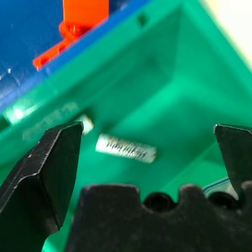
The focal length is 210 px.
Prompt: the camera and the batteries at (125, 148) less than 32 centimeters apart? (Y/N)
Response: Y

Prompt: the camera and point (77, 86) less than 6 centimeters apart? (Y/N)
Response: N

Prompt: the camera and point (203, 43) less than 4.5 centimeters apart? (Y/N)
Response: N

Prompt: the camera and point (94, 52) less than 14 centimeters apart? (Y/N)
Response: Y

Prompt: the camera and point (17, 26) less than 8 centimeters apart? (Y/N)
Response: N

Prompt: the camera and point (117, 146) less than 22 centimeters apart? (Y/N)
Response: Y

